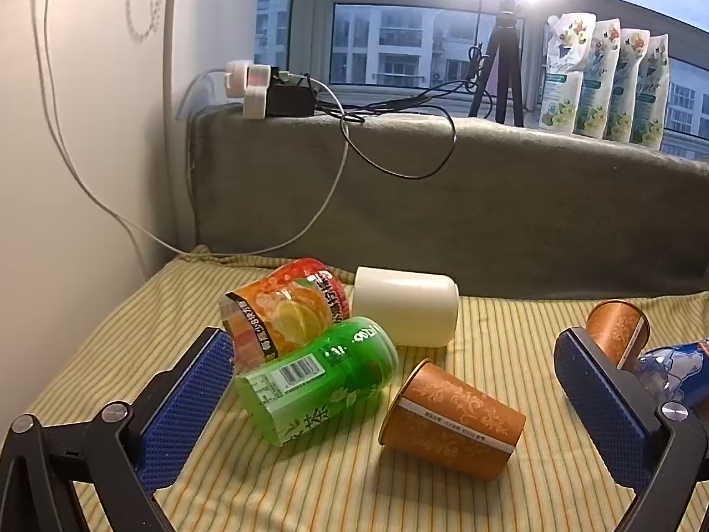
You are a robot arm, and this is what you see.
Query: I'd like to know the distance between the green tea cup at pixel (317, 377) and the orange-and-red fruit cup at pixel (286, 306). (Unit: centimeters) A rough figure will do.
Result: ~7 centimeters
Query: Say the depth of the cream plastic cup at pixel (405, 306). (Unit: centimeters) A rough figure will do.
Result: ~34 centimeters
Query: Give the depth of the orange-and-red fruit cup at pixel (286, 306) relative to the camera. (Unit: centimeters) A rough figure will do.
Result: ~30 centimeters
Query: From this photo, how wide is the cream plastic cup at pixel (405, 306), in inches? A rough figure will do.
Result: ~4 inches
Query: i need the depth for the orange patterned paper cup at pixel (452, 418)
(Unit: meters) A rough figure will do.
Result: ~0.22 meters
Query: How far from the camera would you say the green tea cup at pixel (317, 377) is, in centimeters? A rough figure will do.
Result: ~25 centimeters
